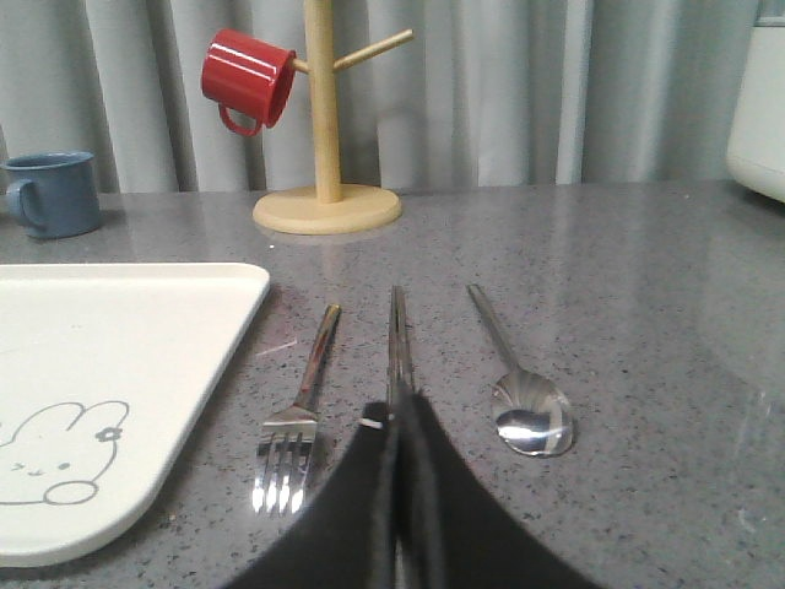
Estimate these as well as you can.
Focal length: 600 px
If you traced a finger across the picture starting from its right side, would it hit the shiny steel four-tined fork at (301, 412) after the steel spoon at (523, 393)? yes
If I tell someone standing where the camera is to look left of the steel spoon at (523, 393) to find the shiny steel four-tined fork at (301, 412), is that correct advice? yes
